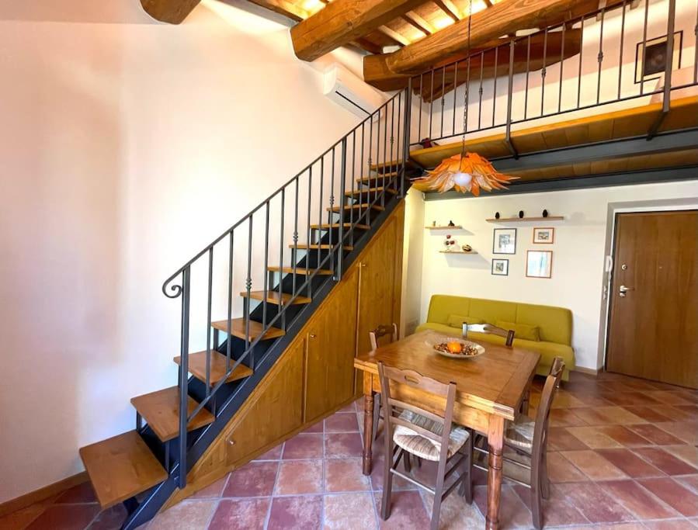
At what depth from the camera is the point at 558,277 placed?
13.5 ft

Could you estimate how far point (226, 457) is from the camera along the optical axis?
1992mm

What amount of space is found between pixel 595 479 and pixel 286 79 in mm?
4044

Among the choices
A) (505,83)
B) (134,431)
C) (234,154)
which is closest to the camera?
(134,431)

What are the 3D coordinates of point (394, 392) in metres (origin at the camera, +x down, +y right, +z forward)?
(0.76, 0.27, 1.87)

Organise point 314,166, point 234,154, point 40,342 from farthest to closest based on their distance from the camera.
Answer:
1. point 314,166
2. point 234,154
3. point 40,342

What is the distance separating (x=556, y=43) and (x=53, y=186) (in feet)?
16.7

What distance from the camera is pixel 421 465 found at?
2.16 meters

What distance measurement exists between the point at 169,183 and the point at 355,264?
5.24ft

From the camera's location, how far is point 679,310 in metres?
3.68

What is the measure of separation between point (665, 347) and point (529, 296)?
1529mm

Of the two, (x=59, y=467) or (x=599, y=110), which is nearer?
(x=59, y=467)

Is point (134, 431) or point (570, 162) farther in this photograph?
point (570, 162)

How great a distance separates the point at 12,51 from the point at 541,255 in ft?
17.1

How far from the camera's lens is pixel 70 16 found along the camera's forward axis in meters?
1.85

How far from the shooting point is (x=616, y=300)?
4035 millimetres

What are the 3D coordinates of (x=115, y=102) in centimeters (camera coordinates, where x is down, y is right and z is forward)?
(-106, -152, 203)

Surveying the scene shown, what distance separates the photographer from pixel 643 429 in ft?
8.82

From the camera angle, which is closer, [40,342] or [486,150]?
[40,342]

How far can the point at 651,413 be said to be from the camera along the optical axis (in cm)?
298

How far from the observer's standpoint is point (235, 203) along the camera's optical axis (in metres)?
2.70

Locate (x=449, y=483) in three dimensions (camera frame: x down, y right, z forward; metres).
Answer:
(1.44, 0.66, 2.06)

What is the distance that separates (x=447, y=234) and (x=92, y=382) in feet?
15.3
